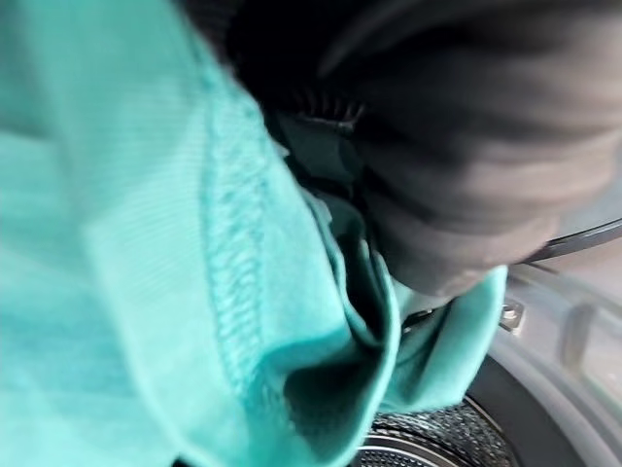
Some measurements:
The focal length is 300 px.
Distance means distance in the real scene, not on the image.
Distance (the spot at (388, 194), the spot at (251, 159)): 3.1 cm
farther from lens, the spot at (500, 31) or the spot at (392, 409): The spot at (392, 409)
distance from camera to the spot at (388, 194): 7.0 cm
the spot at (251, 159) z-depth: 6.2 cm
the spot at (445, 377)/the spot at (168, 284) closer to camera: The spot at (168, 284)
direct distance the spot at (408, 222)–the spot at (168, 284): 5.4 cm
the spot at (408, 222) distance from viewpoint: 7.0 cm
